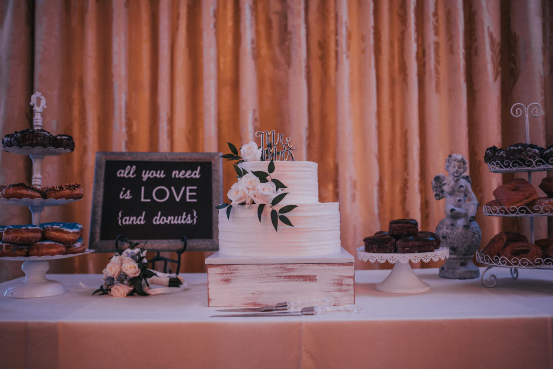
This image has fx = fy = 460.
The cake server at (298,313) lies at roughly 35 inches from the camera.
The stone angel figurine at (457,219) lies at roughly 49 inches from the camera.
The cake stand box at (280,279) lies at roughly 38 inches from the camera.
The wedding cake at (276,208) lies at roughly 39 inches from the camera.
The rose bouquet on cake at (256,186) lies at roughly 39 inches from the camera.
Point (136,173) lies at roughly 51 inches from the camera.
